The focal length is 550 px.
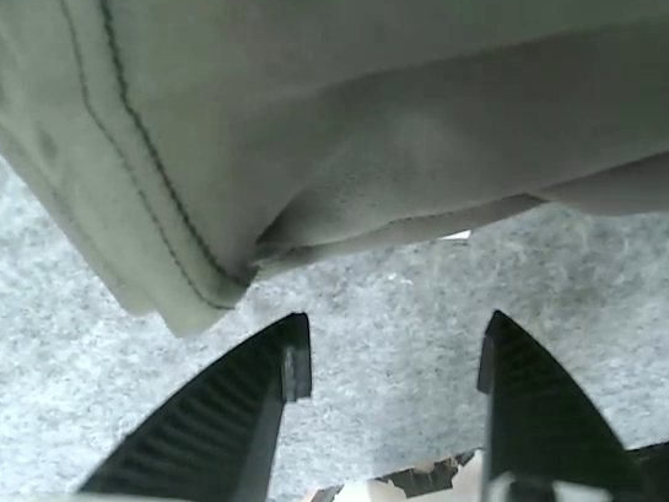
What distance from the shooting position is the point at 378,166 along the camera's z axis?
4.68 inches

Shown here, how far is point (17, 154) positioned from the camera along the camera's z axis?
4.23 inches

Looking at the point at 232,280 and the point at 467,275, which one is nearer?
the point at 232,280

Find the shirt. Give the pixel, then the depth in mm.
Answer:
[382,103], 113 mm

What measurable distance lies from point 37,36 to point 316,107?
4.9 centimetres

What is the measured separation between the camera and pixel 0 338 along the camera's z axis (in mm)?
150

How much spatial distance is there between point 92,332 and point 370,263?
0.078 m

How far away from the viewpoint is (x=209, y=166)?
108mm

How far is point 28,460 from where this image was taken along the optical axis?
0.197 m

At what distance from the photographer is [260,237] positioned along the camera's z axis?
12.5 cm

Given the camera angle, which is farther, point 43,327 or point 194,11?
point 43,327

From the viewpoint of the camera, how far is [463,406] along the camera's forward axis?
19.9 cm

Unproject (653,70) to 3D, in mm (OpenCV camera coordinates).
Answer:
(66, -37, 113)

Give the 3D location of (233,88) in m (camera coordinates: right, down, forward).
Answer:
(-0.018, -0.030, 0.101)

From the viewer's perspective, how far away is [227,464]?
0.282ft

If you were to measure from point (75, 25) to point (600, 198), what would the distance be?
0.118m

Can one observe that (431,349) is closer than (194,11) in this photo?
No

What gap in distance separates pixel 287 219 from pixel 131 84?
43mm
